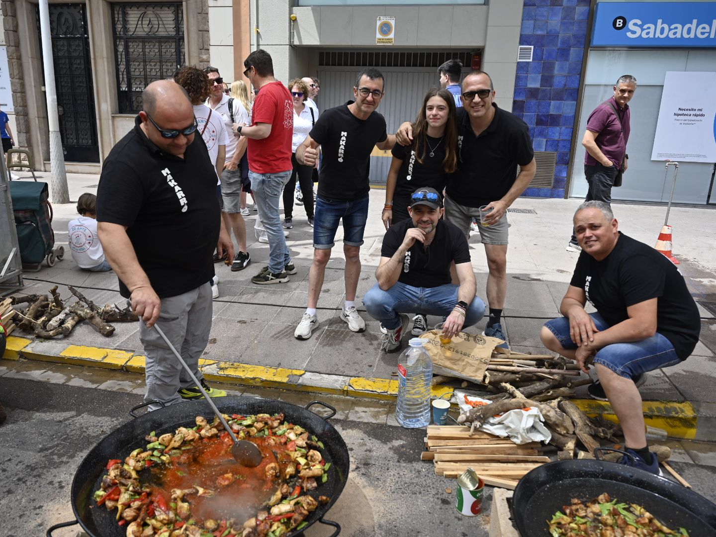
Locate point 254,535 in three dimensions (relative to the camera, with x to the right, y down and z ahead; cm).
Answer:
(-45, 115, 234)

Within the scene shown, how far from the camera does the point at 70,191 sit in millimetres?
11605

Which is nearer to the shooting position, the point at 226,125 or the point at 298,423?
the point at 298,423

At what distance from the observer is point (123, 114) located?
13417mm

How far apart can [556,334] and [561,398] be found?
18.3 inches

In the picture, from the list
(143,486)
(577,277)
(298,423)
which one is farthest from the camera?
(577,277)

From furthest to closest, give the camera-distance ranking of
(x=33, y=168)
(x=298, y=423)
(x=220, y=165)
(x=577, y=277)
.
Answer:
1. (x=33, y=168)
2. (x=220, y=165)
3. (x=577, y=277)
4. (x=298, y=423)

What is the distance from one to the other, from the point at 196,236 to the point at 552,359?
2.92m

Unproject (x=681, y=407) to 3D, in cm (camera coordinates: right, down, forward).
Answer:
(234, 100, 400)

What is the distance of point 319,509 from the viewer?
8.06ft

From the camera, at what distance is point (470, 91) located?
4382 mm

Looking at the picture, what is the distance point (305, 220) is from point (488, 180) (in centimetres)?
540

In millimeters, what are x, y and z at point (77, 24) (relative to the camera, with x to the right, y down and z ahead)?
(-6795, -5915, 13124)

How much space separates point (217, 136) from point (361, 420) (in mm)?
3433

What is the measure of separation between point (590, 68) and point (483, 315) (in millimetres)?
8832

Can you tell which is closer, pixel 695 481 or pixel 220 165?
pixel 695 481

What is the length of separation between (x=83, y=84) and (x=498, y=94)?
10.1 meters

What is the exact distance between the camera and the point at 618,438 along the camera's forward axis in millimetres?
3733

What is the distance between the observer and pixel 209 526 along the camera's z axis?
241 centimetres

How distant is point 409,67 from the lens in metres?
12.4

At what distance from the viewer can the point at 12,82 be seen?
1329cm

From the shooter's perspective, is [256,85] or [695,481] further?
[256,85]

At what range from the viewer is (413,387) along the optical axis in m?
3.84
